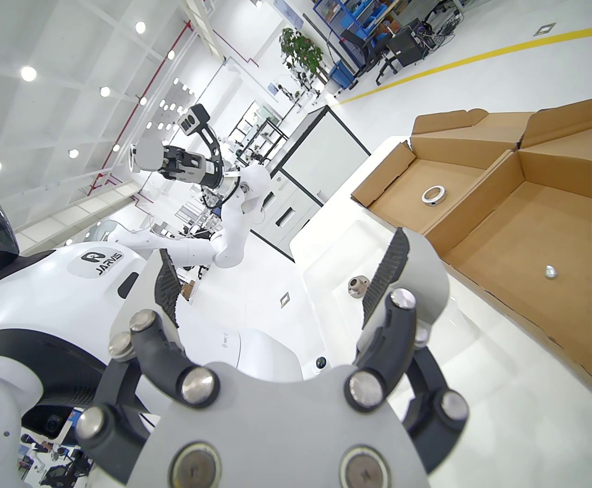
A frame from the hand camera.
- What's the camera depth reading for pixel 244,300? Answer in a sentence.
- It's roughly 2.86 m from the lens.
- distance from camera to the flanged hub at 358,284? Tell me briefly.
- About 0.50 m.
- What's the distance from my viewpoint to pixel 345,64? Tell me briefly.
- About 4.09 m.
